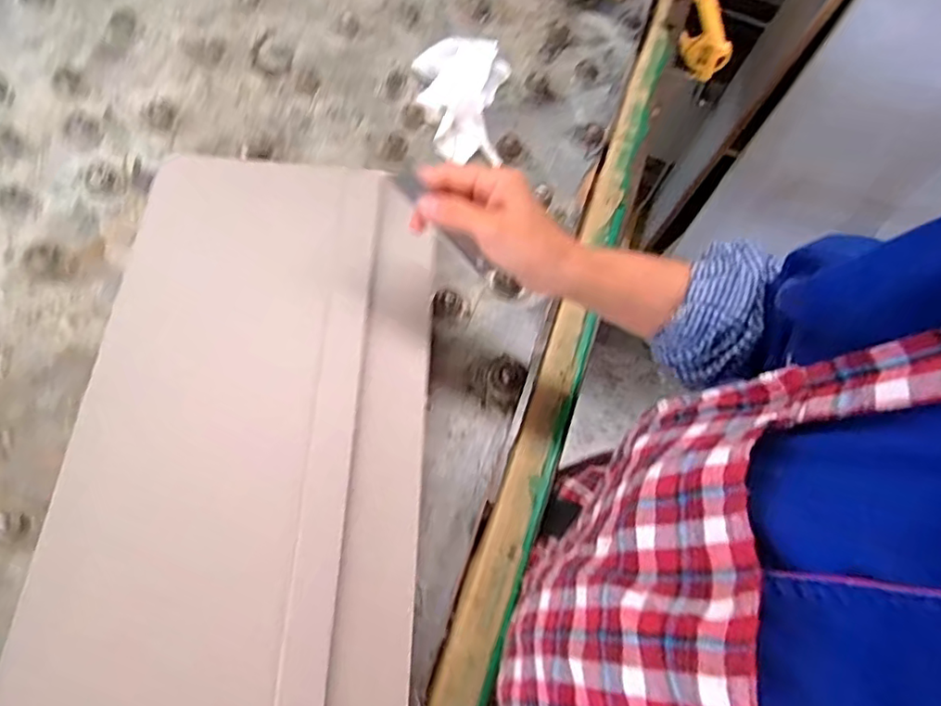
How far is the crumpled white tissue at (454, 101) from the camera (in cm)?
63.2
